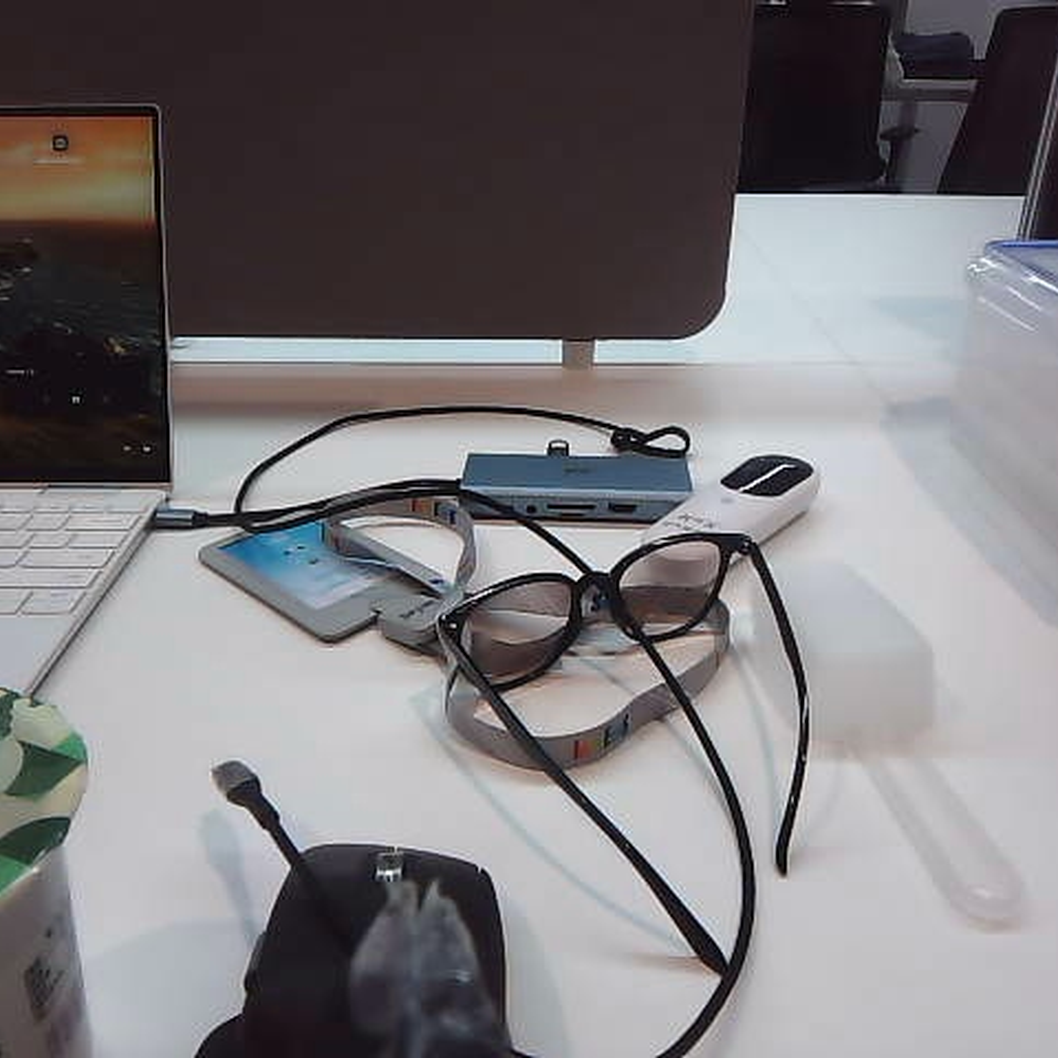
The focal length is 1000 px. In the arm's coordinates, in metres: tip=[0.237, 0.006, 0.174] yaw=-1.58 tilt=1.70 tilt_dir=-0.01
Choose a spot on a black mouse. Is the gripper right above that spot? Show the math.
Black mouse: at (318, 970)
Spot straight below the gripper: below the picture
Gap right in the picture ≈ -0.041 m
Gap up in the picture ≈ 0.091 m
Picture right, in the arm's axes = (cos(yaw), sin(yaw)) = (cos(-1.58), sin(-1.58)) = (-0.009, -1.000)
Picture up, in the arm's axes = (-sin(yaw), cos(yaw)) = (1.000, -0.009)
Move = gap right × picture right + gap up × picture up = -0.041 × (-0.009, -1.000) + 0.091 × (1.000, -0.009) = (0.091, 0.040) m
New position = tip + move = (0.237, 0.006) + (0.091, 0.040) = (0.328, 0.046) m
Length of the move = √(0.091² + 0.040²) = 0.099 m
Lined up (within 0.02 m)? 0.099 ≥ 0.02, so no
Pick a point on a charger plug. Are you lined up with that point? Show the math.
Charger plug: at (232, 776)
Spot straight below the gripper: below the picture
Gap right in the picture ≈ -0.079 m
Gap up in the picture ≈ 0.160 m
Picture right, in the arm's axes = (cos(yaw), sin(yaw)) = (cos(-1.58), sin(-1.58)) = (-0.009, -1.000)
Picture up, in the arm's axes = (-sin(yaw), cos(yaw)) = (1.000, -0.009)
Move = gap right × picture right + gap up × picture up = -0.079 × (-0.009, -1.000) + 0.160 × (1.000, -0.009) = (0.161, 0.078) m
New position = tip + move = (0.237, 0.006) + (0.161, 0.078) = (0.398, 0.084) m
Length of the move = √(0.161² + 0.078²) = 0.179 m
Lined up (within 0.02 m)? 0.179 ≥ 0.02, so no
